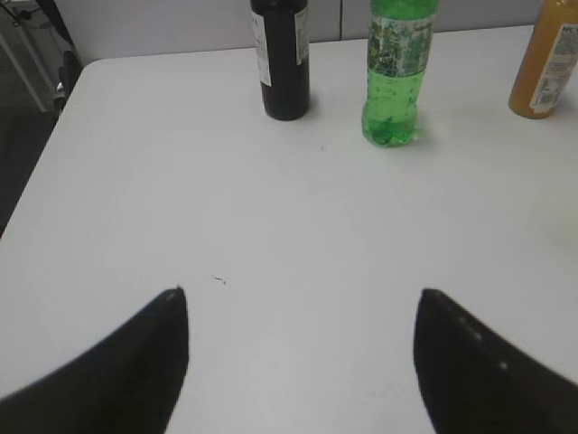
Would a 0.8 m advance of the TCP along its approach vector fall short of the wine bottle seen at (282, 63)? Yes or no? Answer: No
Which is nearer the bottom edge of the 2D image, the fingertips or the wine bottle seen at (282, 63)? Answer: The fingertips
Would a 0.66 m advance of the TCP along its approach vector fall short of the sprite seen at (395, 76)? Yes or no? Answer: No
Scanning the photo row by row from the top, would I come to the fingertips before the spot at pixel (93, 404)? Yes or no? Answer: Yes
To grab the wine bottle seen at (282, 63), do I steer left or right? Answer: left
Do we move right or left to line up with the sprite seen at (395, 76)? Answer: right
